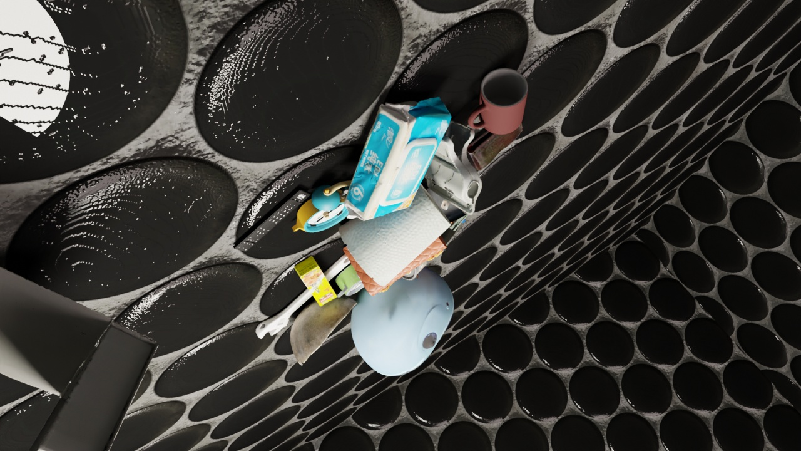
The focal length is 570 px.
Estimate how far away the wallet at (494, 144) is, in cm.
109.5
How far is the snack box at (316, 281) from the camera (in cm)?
111.9
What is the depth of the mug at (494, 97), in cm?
92.6
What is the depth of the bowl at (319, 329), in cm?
123.8
